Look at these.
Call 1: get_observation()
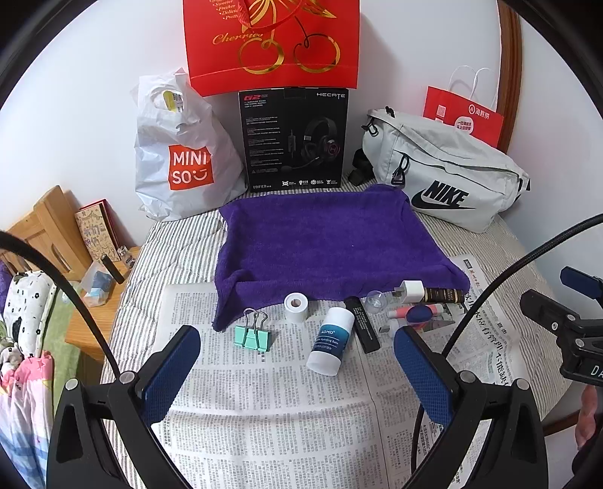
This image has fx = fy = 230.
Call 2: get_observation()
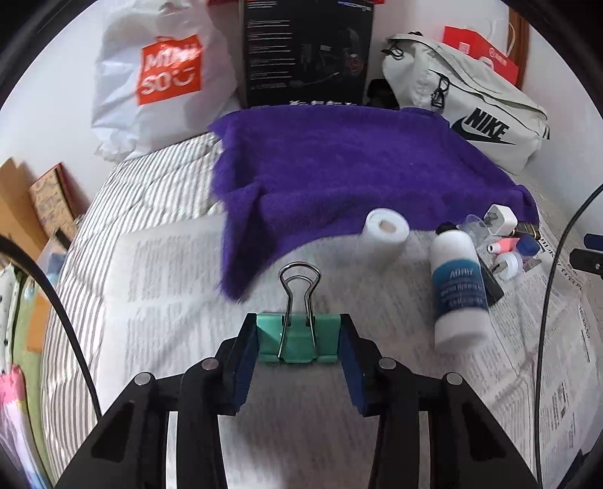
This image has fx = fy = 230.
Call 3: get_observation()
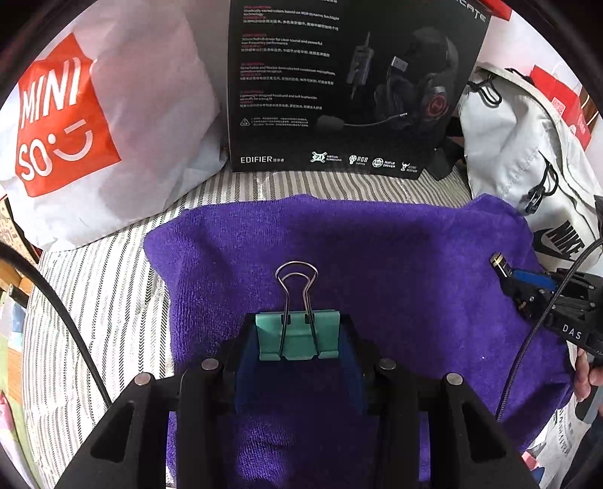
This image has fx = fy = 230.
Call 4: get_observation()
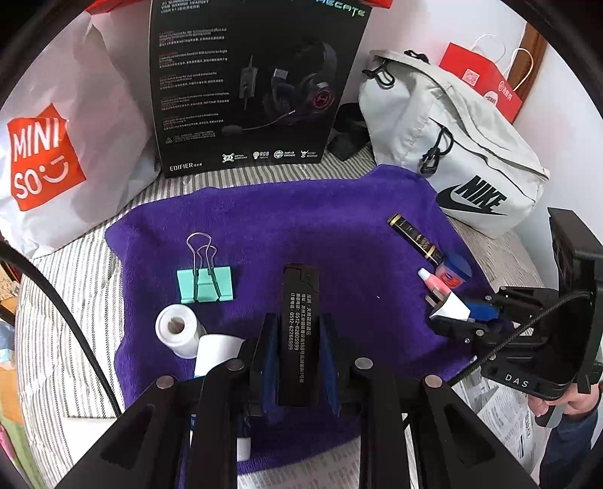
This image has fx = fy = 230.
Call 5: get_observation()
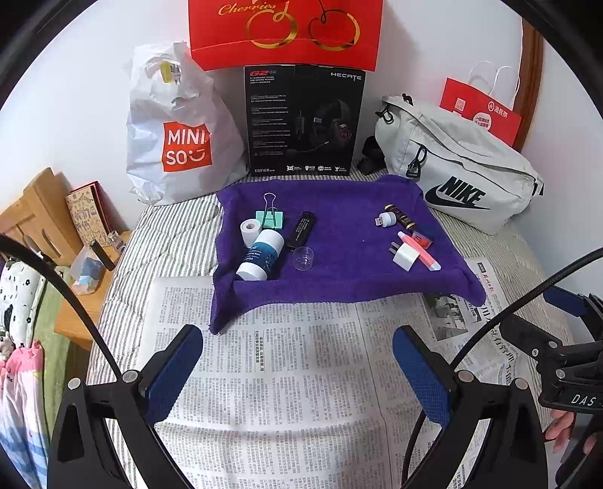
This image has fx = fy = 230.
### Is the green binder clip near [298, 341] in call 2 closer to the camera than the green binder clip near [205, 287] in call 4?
Yes

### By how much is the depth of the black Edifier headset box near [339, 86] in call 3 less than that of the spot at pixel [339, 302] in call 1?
17.0 centimeters

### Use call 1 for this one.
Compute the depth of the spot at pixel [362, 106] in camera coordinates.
44.6 centimeters

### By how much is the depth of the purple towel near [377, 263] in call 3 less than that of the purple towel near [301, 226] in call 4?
6.7 centimeters

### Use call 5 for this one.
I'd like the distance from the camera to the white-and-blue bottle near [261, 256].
26.7 centimeters

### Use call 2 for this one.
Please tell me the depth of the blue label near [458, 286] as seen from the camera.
10.7 centimeters

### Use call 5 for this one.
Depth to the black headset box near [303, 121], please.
36.5 centimeters

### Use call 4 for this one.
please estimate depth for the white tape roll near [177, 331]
12.9 centimeters

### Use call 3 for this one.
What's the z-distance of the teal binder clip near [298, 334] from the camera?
11.3 centimeters

